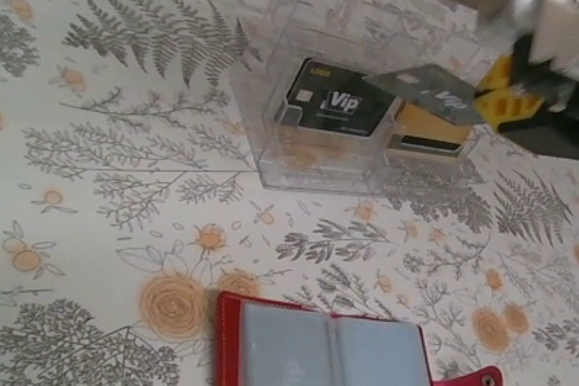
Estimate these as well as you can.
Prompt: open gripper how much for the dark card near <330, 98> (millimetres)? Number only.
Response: 49

